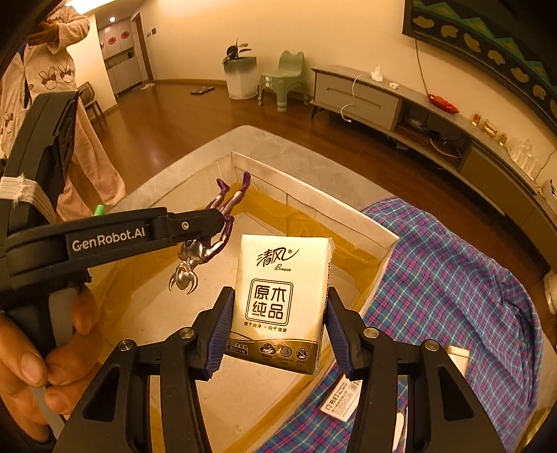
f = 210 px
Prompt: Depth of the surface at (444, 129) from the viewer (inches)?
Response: ~39.1 in

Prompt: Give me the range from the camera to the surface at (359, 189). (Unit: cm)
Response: ~38.6 cm

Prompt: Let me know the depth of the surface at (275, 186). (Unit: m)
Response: ~0.245 m

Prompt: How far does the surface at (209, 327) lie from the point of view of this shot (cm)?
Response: ~8.2 cm

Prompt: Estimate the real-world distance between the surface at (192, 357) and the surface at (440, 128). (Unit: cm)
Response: ~167.8 cm

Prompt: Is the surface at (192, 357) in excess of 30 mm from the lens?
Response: yes

